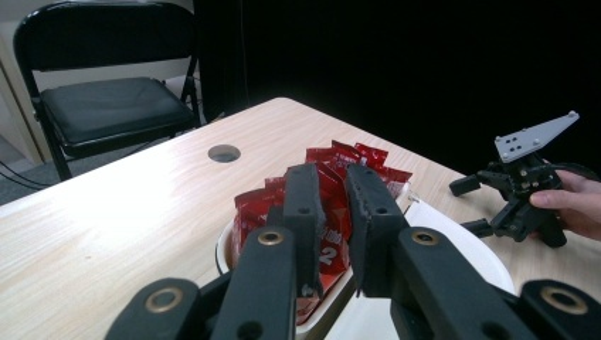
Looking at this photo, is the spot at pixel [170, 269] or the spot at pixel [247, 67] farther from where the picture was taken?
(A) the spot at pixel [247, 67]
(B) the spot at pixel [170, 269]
(A) the spot at pixel [247, 67]
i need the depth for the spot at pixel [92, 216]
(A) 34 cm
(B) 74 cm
(A) 34 cm
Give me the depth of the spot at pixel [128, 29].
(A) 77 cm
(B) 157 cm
(A) 77 cm
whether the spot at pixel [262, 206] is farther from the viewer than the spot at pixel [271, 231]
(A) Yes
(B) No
(A) Yes
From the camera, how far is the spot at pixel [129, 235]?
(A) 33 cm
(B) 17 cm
(A) 33 cm
